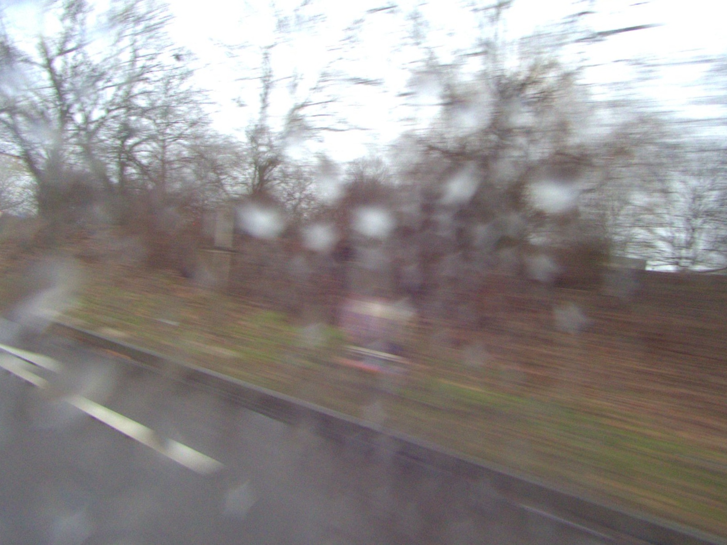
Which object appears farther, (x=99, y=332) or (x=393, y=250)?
(x=393, y=250)

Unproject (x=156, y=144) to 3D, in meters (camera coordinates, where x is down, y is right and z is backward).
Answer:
(-4.62, -7.76, -17.16)

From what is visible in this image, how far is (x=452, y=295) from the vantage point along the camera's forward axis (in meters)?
9.66

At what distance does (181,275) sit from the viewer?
13.2 m

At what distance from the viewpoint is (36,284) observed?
1314cm

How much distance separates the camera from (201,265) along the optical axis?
42.9 feet

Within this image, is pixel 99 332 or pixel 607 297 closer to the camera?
pixel 99 332

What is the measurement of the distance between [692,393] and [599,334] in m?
1.86

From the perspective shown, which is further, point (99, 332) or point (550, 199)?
point (550, 199)

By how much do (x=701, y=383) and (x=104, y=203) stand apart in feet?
89.6

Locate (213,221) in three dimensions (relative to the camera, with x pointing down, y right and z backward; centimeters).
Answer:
(-160, -490, -1491)

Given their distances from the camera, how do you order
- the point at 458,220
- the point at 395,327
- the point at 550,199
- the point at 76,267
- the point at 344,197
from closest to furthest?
the point at 395,327 < the point at 550,199 < the point at 458,220 < the point at 344,197 < the point at 76,267

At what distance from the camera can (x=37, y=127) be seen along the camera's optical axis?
645 inches

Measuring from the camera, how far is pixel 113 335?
734 centimetres

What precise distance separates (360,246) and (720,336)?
27.2 feet

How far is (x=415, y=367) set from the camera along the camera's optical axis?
280 inches

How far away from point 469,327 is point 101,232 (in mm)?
18175

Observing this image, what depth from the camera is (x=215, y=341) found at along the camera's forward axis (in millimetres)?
7416

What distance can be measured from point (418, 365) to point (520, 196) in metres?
4.67

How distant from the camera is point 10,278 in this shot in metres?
13.7

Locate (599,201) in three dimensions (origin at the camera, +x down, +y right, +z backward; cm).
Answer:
(-137, 476, -895)

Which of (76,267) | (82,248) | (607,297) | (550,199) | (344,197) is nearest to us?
(607,297)

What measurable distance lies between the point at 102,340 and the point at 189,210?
9.33 metres
